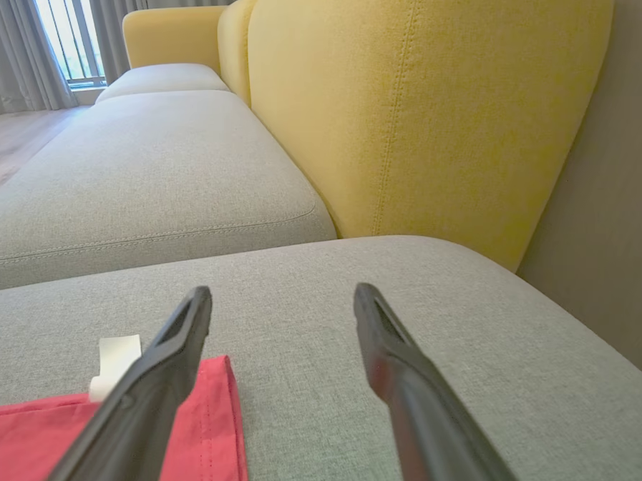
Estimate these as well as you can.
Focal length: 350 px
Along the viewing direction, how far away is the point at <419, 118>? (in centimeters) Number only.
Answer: 43.9
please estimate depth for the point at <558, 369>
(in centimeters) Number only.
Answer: 24.0
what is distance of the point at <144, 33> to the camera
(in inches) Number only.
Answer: 85.8
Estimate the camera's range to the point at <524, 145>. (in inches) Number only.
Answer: 19.2
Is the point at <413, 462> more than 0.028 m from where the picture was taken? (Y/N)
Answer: Y
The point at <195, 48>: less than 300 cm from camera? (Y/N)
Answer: Y
